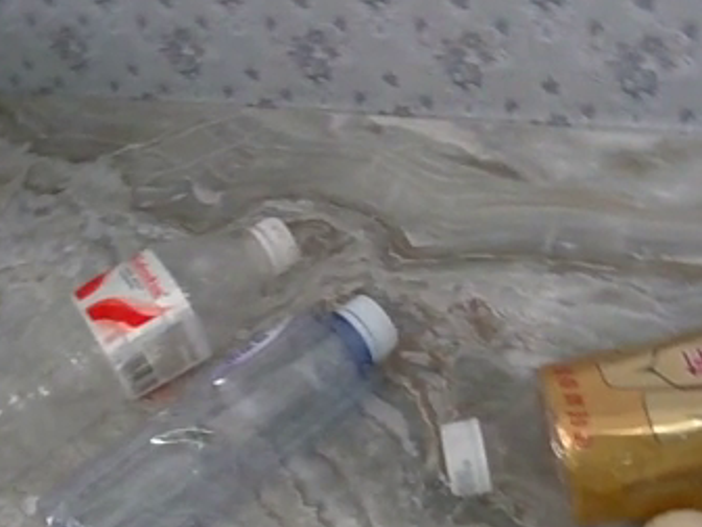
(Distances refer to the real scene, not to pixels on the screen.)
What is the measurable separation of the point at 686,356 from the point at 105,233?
38.1cm

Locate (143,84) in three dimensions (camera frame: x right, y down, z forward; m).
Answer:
(-0.179, -0.154, 0.689)

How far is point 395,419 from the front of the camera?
41.1 cm

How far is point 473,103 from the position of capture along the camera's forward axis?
58.9 centimetres

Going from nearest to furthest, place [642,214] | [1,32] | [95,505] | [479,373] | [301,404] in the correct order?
[95,505], [301,404], [479,373], [642,214], [1,32]

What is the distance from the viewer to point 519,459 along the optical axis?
384mm

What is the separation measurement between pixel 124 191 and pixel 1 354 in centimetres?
15.3

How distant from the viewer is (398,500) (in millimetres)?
380

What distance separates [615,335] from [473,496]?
0.379 feet

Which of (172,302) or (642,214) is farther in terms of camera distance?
(642,214)

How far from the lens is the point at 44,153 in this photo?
2.095ft

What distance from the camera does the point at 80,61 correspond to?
0.697m

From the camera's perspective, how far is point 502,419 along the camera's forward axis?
0.400 metres

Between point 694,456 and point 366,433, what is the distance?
15.4 cm

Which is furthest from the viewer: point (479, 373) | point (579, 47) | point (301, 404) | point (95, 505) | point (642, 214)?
point (579, 47)

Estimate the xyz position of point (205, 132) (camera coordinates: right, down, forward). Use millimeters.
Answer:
(-112, -101, 621)

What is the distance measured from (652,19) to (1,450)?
45.5cm

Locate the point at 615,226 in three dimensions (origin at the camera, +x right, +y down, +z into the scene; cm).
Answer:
(15.2, -2.2, 47.6)

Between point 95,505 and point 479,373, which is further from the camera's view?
point 479,373

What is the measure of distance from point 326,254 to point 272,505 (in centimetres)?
16.6

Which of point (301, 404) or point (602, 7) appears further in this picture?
point (602, 7)

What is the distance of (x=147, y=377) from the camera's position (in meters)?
0.421

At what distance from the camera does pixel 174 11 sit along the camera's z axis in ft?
2.037
